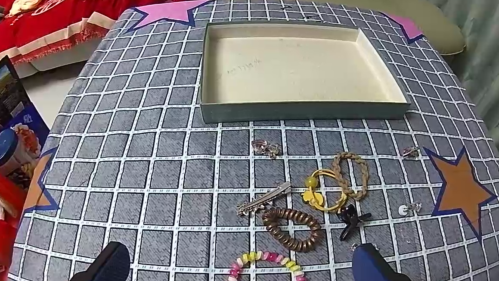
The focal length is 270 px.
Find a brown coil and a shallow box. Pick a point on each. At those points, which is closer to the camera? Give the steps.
Brown coil: at (271, 218), depth ≈ 25.4 cm
Shallow box: at (290, 70), depth ≈ 39.8 cm
Compare the depths: 25.4 < 39.8
Closer to the camera: brown coil
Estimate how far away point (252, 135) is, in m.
0.328
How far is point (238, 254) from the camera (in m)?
0.251
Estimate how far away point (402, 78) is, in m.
0.400
